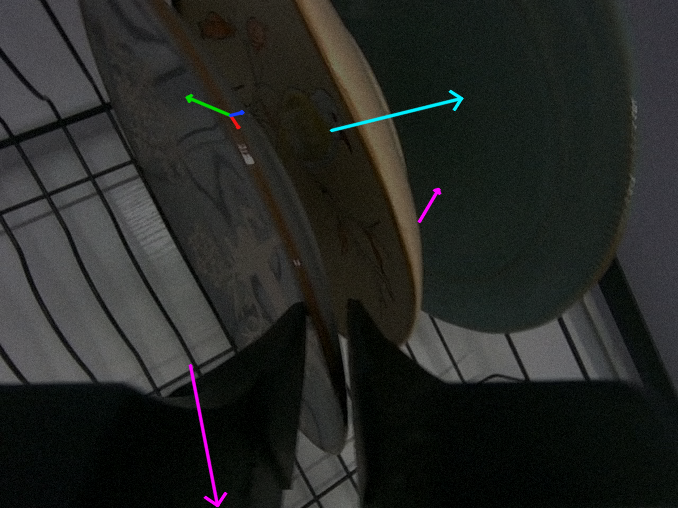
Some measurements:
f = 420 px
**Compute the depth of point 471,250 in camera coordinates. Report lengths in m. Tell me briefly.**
0.205 meters or so.

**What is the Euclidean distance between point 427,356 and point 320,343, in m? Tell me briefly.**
Approximately 0.225 meters.

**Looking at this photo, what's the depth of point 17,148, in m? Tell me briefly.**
Point 17,148 sits about 0.261 meters away.

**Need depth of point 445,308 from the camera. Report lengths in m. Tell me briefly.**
That's 0.235 meters.

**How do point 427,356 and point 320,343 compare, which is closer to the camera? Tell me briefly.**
Point 320,343, by the look of it.

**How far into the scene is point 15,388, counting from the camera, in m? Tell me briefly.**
It's roughly 0.034 meters from the lens.

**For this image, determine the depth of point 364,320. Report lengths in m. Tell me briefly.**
Approximately 0.122 meters.

